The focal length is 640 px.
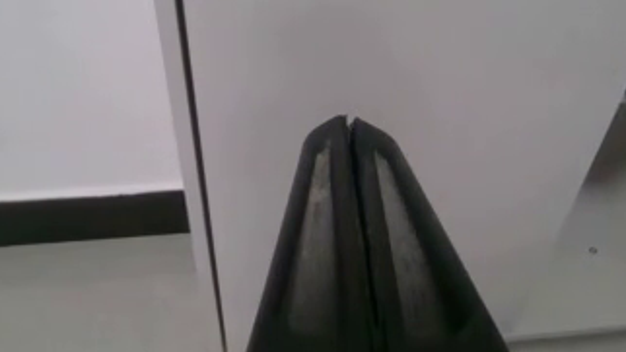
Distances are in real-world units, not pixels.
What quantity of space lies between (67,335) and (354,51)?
0.508m

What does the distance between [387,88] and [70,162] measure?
18.02 inches

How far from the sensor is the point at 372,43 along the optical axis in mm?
288

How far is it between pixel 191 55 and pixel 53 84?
0.373 m

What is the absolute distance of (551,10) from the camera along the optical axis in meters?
0.295

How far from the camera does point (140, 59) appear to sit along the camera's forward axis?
0.585 metres

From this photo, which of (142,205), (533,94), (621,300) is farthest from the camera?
(142,205)

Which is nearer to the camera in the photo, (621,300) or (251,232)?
(251,232)

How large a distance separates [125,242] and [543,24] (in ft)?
1.846

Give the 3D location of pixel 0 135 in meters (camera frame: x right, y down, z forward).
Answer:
(-0.310, -0.041, 0.627)

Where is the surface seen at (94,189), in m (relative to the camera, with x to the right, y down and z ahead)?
(-0.238, 0.015, 0.690)

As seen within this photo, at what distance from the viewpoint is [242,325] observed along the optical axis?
1.411ft

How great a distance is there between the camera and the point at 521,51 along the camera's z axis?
1.013 ft

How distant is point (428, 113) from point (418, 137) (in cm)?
1.6

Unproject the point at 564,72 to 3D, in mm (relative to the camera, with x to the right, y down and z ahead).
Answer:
(126, -52, 324)

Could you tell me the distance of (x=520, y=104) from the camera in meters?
0.333

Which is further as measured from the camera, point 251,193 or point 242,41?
point 251,193

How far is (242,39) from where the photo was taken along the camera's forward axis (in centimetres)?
27.4

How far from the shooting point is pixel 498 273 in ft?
1.462

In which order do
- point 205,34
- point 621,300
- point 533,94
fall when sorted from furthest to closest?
point 621,300
point 533,94
point 205,34

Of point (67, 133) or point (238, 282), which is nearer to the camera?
point (238, 282)

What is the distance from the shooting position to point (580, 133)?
0.358 m

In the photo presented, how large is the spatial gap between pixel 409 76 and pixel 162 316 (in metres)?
0.466
